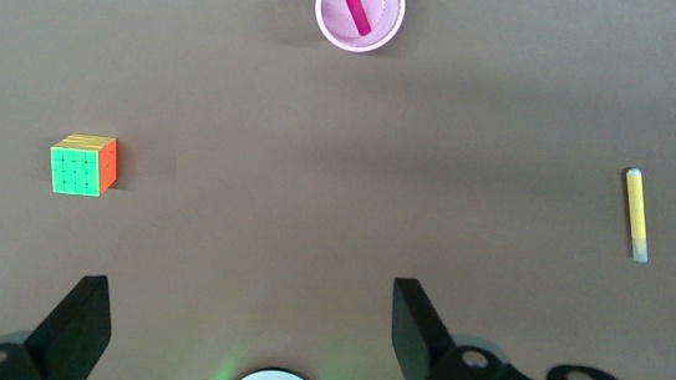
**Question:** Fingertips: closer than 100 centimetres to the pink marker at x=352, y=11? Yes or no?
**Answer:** yes

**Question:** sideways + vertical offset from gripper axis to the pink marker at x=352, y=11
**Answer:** right by 8.8 centimetres, up by 15.3 centimetres

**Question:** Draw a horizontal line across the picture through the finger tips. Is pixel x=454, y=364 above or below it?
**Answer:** below

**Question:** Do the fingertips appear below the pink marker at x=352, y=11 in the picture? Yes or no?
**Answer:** yes

